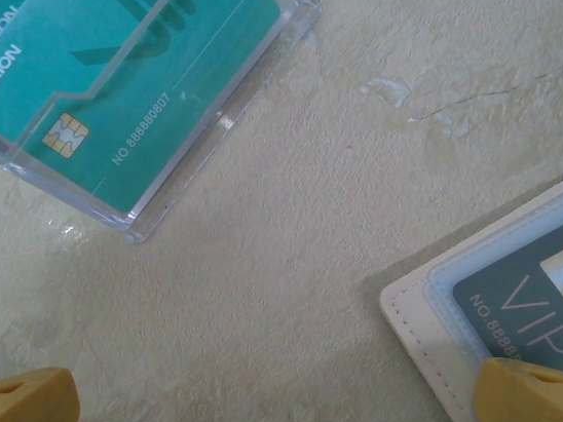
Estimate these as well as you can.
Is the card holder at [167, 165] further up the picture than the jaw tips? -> Yes
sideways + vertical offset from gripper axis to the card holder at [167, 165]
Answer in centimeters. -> Left by 3.4 cm and up by 3.4 cm
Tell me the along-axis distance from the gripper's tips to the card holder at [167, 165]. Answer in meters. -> Around 0.059 m
